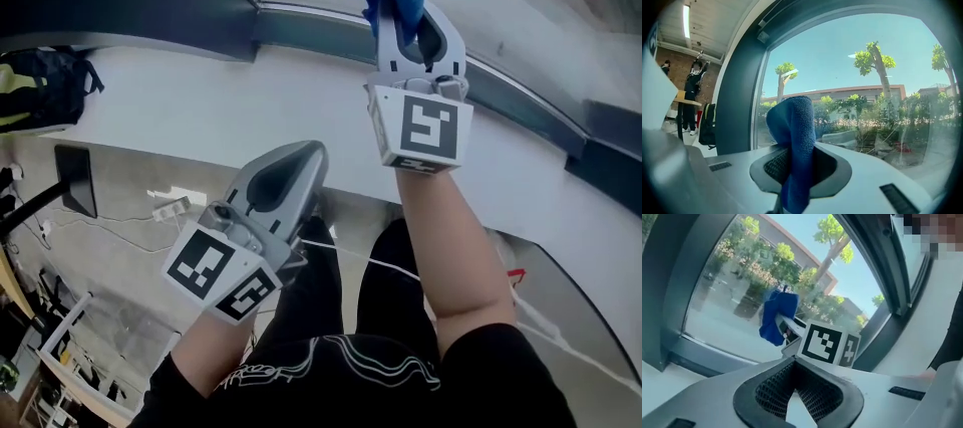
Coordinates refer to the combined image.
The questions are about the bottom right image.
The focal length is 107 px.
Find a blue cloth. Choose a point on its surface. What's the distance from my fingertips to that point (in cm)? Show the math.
Where the fingertips would meet: at (798, 355), depth: about 11.0 cm
Blue cloth: at (772, 315), depth: about 26.1 cm
Forward = object depth - fingertip depth = 26.1 - 11.0 = 15.1 cm
Right of the fingertips: about -5.5 cm
Down from the fingertips: about -3.0 cm
Total distance = sqrt(forward^2 + right^2 + down^2) = sqrt(15.1^2 + (-5.5)^2 + (-3.0)^2) = 16.3 cm
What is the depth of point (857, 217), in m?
0.219
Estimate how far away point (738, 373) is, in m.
0.071
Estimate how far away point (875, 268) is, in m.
0.349
